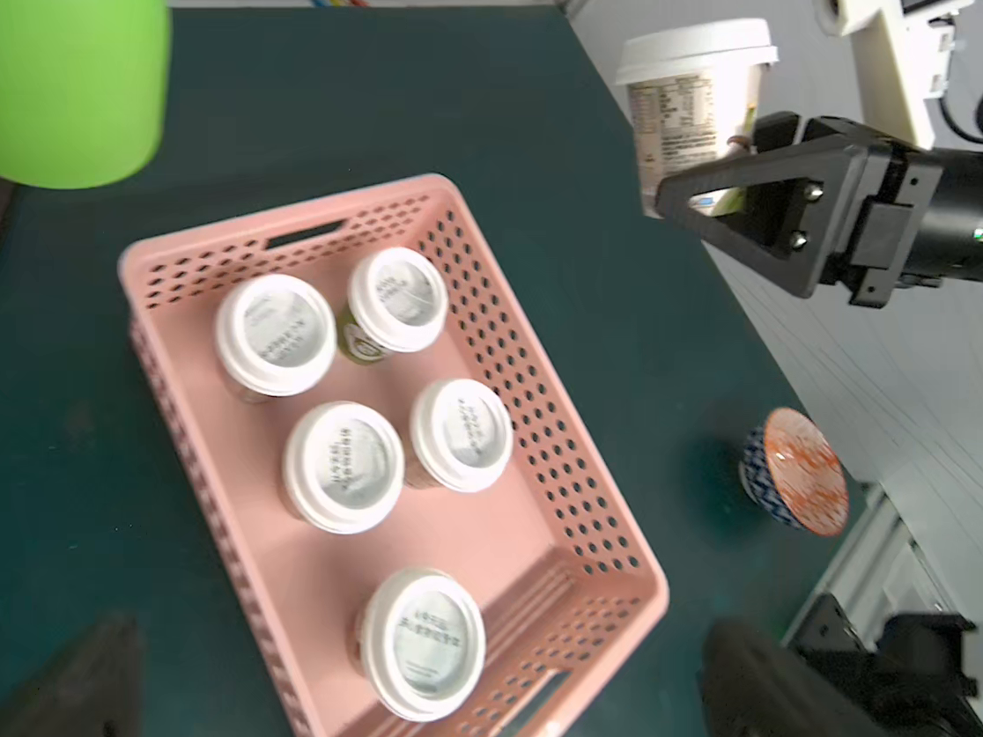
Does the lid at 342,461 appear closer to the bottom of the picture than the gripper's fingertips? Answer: No.
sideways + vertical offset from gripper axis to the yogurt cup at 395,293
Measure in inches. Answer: To line the gripper up with the yogurt cup at 395,293 in its own frame, it should move 0.8 inches left and 3.2 inches down.
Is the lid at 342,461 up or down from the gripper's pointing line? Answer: For pointing at the lid at 342,461, the required vertical shift in the tool frame is down.
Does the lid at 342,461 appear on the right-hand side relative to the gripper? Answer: no
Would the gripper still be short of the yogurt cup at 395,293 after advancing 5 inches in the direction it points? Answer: yes
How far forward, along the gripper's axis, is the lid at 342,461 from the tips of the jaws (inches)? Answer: I'd say 8.5 inches.
